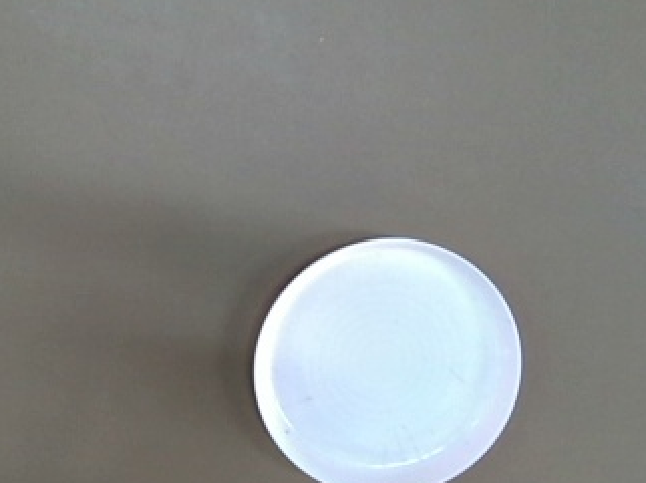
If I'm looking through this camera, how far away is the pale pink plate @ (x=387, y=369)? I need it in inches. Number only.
22.2
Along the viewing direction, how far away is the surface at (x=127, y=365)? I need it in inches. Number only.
21.3
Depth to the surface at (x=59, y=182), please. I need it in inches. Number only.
20.2
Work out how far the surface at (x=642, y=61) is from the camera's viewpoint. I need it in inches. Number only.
22.0
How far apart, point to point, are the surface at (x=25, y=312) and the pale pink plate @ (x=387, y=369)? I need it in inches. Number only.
10.1
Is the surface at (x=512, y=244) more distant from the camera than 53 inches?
nope
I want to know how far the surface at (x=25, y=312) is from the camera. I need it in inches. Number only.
20.6
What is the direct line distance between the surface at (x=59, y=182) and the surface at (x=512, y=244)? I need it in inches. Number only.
12.5
